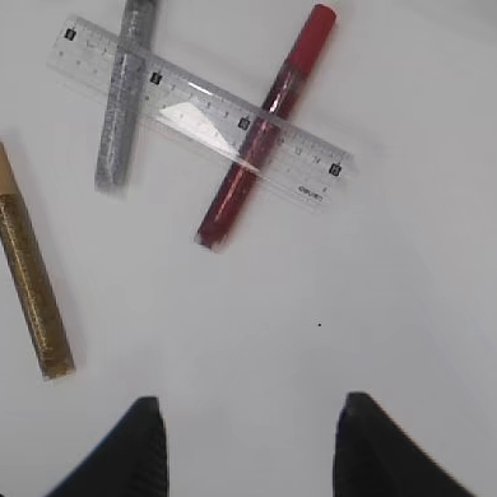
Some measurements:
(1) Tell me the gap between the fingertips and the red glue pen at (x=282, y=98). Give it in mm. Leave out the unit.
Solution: 217
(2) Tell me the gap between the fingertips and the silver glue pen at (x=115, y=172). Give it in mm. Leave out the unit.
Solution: 223
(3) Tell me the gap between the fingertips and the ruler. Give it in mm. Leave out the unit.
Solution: 199
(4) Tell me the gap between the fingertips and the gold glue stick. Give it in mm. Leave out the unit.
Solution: 239
